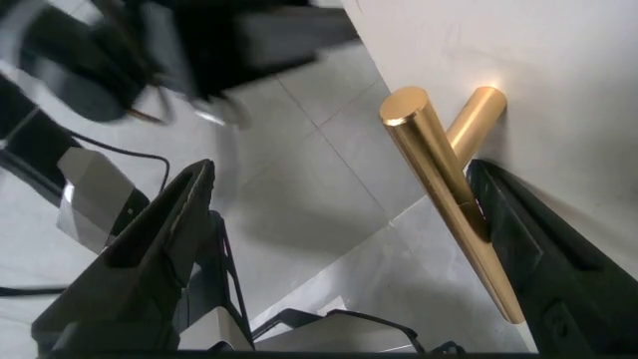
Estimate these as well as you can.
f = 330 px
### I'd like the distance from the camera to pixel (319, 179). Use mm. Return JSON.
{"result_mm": 711}

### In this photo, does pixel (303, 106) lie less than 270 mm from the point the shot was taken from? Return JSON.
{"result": false}

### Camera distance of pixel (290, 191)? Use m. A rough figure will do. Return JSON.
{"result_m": 0.72}

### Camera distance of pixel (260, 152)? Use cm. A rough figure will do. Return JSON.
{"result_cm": 64}

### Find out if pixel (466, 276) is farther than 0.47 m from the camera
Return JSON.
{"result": true}

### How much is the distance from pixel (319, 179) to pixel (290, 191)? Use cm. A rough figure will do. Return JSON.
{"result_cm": 7}

